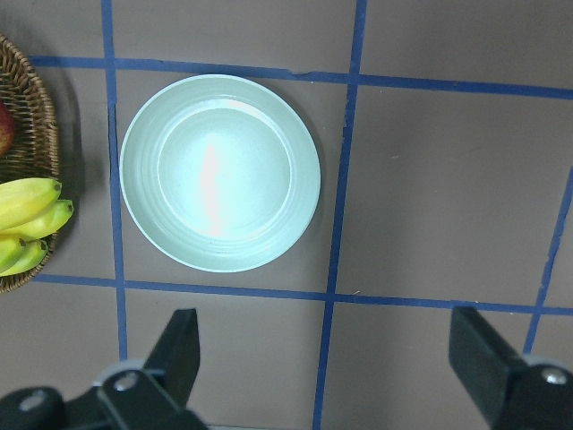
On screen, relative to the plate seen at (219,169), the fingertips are lower.
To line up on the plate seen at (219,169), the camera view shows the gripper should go up.
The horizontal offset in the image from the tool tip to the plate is 93 millimeters left.
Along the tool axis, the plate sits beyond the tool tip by 278 millimeters.
